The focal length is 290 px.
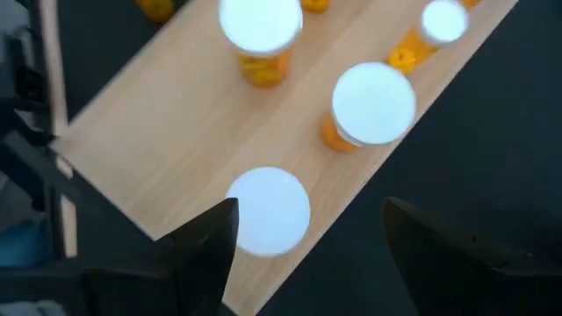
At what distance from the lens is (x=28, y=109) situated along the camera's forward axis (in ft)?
1.113

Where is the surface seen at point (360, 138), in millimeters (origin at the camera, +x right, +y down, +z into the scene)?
(41, -11, 149)

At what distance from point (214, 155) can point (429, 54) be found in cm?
16.3

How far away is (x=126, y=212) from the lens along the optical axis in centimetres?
20.4

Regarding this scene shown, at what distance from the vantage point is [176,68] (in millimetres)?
217

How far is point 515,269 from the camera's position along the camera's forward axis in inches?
2.16

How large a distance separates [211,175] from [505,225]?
369 millimetres

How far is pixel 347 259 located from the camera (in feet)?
1.137

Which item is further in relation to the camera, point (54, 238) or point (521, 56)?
point (521, 56)

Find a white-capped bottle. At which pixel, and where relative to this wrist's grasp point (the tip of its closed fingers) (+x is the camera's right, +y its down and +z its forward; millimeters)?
[268, 211], offset (-18, 8, 34)

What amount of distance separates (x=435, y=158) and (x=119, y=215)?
15.85 inches

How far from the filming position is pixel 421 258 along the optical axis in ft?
0.264

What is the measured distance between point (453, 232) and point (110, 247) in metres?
0.377

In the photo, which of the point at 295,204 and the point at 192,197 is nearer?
the point at 295,204

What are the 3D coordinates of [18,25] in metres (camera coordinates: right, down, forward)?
(-0.343, -0.174, 0.365)

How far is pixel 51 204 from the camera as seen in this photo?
345 millimetres

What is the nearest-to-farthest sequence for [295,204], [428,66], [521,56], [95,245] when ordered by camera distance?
1. [295,204]
2. [428,66]
3. [95,245]
4. [521,56]

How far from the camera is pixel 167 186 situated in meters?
0.208
